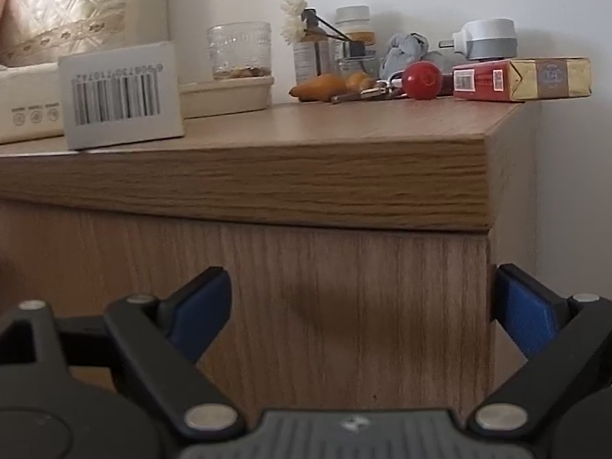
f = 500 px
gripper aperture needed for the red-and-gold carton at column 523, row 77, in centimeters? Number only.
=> 2.2
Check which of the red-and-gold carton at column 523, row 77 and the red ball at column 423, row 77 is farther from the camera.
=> red ball
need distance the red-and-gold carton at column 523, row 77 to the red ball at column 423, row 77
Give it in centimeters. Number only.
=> 12.9
